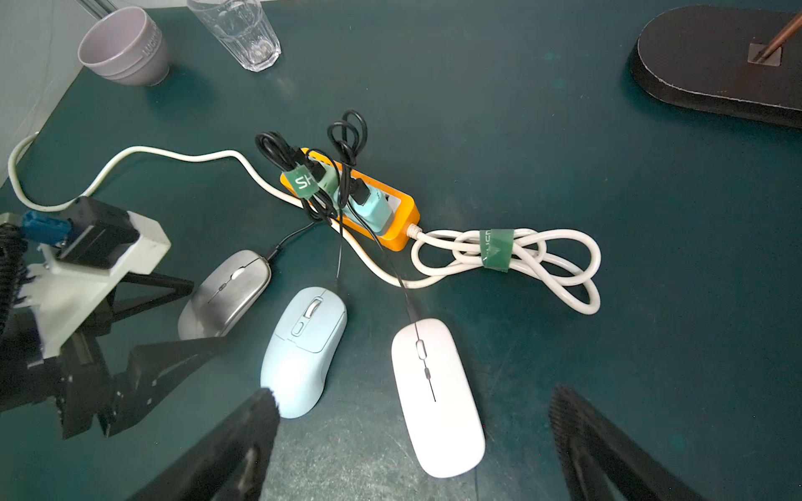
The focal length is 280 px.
Question: I need to point straight at the white mouse located at (438, 406). How much left/right, how much up/down? I need it in cm. No need to be exact. Positive means right and down.
Answer: [2, 13]

Question: Are my fingertips within 8 centimetres of the orange plastic power strip?
Answer: No.

Question: do i go right to grab the silver mouse located at (221, 299)?
Answer: No.

Question: At what distance from the camera does the silver mouse located at (221, 299) appear? I need it in cm. No need to be exact.
Answer: 30

Question: If the hand keeps moving straight where it points, how far until the fingertips are level with the white mouse located at (438, 406)? I need it in cm. No need to be exact.
Answer: 9

